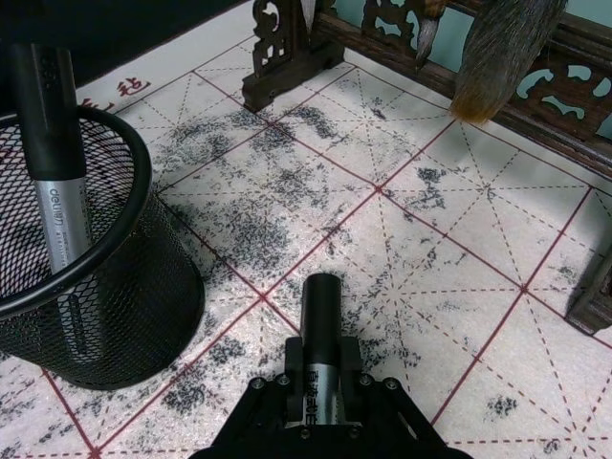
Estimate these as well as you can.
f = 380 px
Pixel (213, 203) is at a depth of 23cm.
From the lens, pixel (207, 146) is about 26cm away.
The z-distance from the camera to pixel (41, 381) is 18cm.
Pixel (429, 152) appears at a camera distance of 26cm.
From the viewpoint of this photo, pixel (92, 287) is 11cm away.
